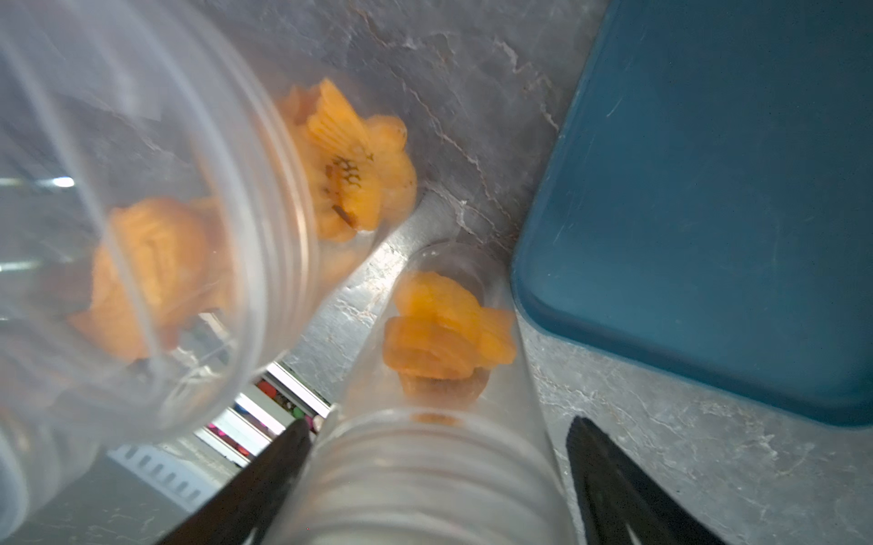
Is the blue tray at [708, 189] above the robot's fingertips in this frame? Yes.
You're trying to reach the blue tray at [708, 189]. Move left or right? Right.
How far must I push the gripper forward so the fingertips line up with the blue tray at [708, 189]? 0.077 meters.
